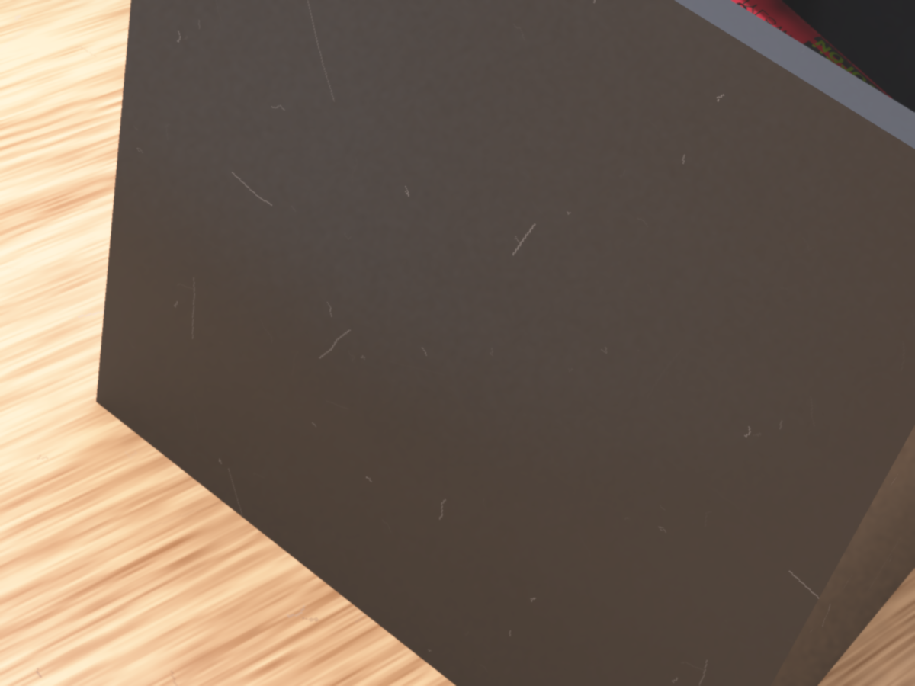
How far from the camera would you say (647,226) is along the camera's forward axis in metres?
0.383

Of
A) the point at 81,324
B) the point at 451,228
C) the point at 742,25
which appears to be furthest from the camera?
the point at 81,324

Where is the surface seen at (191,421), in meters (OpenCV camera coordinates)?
(-0.071, 0.021, 0.523)

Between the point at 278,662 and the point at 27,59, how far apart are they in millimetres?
241

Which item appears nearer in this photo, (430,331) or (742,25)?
(742,25)

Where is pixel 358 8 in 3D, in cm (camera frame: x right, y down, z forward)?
(-2.0, -6.8, 40.3)

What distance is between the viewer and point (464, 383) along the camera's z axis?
44.3cm

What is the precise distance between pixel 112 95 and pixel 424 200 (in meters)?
0.245

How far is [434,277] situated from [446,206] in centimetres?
2.1

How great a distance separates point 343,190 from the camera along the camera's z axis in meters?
0.435

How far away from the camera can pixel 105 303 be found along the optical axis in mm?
520

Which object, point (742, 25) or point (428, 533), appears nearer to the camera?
point (742, 25)

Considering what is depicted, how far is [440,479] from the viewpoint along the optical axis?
467mm

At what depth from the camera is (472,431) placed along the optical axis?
0.450m

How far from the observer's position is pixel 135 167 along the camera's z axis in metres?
0.480

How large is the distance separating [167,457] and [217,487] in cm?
1.9

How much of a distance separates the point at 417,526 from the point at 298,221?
8.4 cm

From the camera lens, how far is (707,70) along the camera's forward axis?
1.163 feet

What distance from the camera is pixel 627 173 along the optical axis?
0.379 m

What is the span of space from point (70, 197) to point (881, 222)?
319mm

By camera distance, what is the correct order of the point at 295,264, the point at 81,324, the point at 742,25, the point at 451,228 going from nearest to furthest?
the point at 742,25, the point at 451,228, the point at 295,264, the point at 81,324

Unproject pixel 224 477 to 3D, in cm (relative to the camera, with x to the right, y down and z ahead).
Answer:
(-6.2, 3.6, 52.7)
